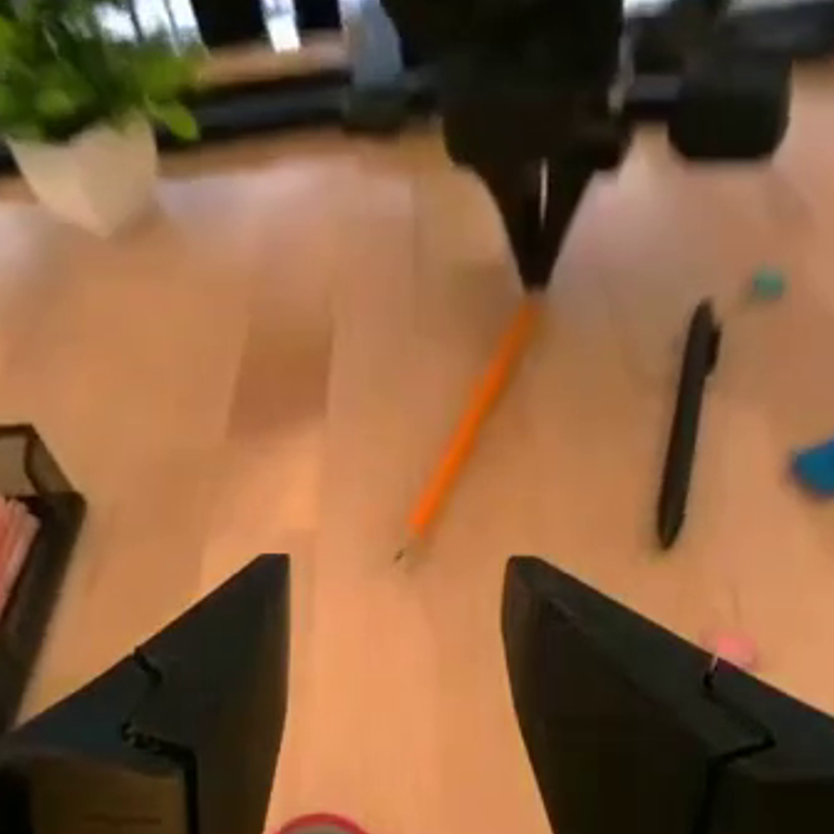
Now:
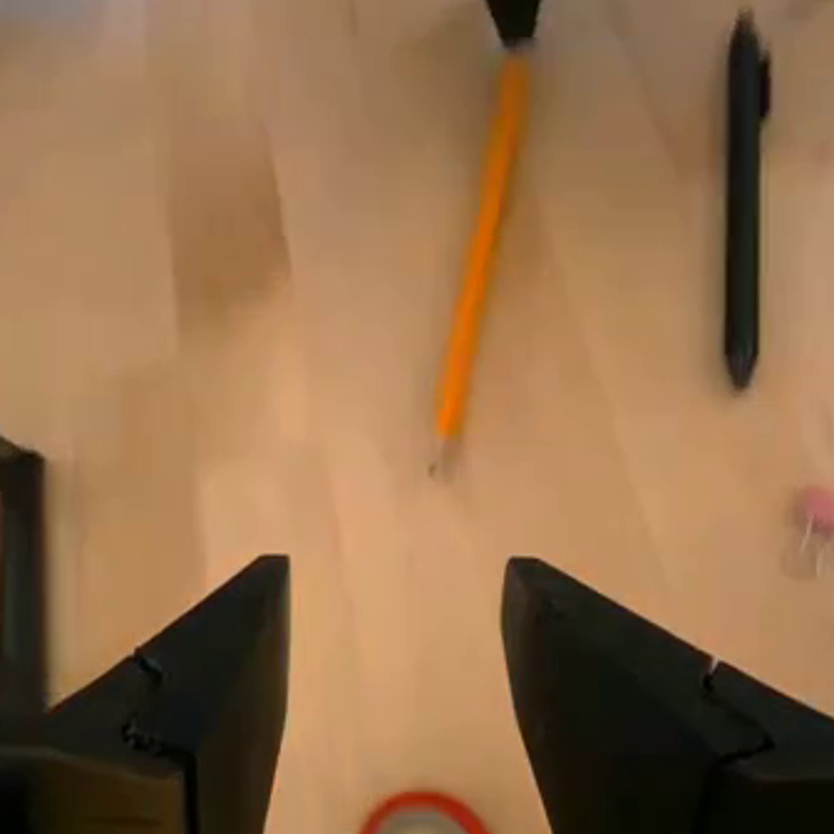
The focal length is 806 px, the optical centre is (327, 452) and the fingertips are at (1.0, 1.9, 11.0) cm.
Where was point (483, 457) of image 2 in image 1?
[444, 564]
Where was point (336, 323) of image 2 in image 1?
[352, 450]
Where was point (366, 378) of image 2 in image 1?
[365, 489]
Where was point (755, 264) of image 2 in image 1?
[689, 459]
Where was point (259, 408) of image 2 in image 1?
[272, 500]
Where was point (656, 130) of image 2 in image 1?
[625, 365]
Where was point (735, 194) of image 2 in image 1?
[681, 411]
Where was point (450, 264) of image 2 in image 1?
[451, 424]
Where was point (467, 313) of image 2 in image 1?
[454, 454]
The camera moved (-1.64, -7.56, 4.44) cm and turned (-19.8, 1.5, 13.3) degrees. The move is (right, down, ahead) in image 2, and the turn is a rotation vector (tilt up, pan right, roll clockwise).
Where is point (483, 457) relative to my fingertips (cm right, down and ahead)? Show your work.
Match in image 1: (444, 564)
Lens distortion: small
Without the rotation = (444, 564) rotated by (19.8, -1.5, -13.3) degrees = (414, 257)
Shift in y = 257 - 457 = -200 px
Pixels from centre = 257 - 452 = -195 px
Depth = (focal length * move down - pixels from centre * move ahead) / shift = (806 * (-7.56) - (-195) * 4.44) / (-200) = (-6093.36 - (-865.8)) / (-200) = -5227.56 / (-200) = 26.1 cm
Right of the camera = (x - centre x) * depth / focal length = (483 - 327) * 26.1 / 806 = 5.1 cm
Down from the camera = (y - centre y) * depth / focal length = (457 - 452) * 26.1 / 806 = 0.2 cm
From the fingertips = (right, down, depth) - fingertips = (5.1, 0.2, 26.1) - (1.0, 1.9, 11.0) = (4.1, -1.7, 15.1) cm
Between the fingers? no
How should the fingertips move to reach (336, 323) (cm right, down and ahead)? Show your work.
Match in image 1: (352, 450)
Lens distortion: small
Without the rotation = (352, 450) rotated by (19.8, -1.5, -13.3) degrees = (297, 159)
Shift in y = 159 - 323 = -164 px
Pixels from centre = 159 - 452 = -293 px
Depth = (focal length * move down - pixels from centre * move ahead) / shift = (806 * (-7.56) - (-293) * 4.44) / (-164) = (-6093.36 - (-1300.92)) / (-164) = -4792.44 / (-164) = 29.2 cm
Right of the camera = (x - centre x) * depth / focal length = (336 - 327) * 29.2 / 806 = 0.3 cm
Down from the camera = (y - centre y) * depth / focal length = (323 - 452) * 29.2 / 806 = -4.7 cm
From the fingertips = (right, down, depth) - fingertips = (0.3, -4.7, 29.2) - (1.0, 1.9, 11.0) = (-0.7, -6.6, 18.2) cm
Between the fingers? no
